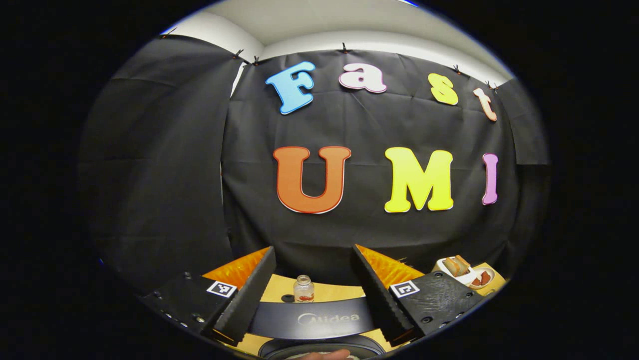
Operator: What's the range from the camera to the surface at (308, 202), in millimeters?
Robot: 631
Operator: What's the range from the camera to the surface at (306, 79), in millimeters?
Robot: 657
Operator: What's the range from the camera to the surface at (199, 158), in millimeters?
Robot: 539
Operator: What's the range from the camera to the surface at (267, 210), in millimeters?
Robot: 645
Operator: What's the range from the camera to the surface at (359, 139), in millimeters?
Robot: 625
